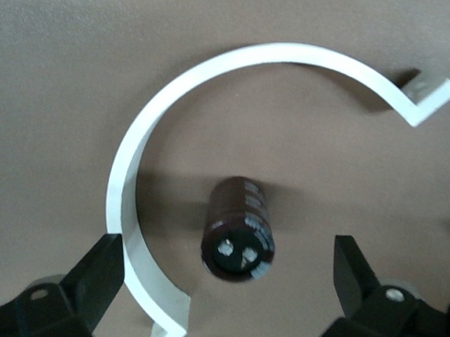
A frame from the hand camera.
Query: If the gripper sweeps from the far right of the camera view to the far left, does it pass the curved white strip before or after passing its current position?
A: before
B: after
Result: A
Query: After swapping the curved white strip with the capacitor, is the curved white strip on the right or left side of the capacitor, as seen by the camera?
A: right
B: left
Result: B
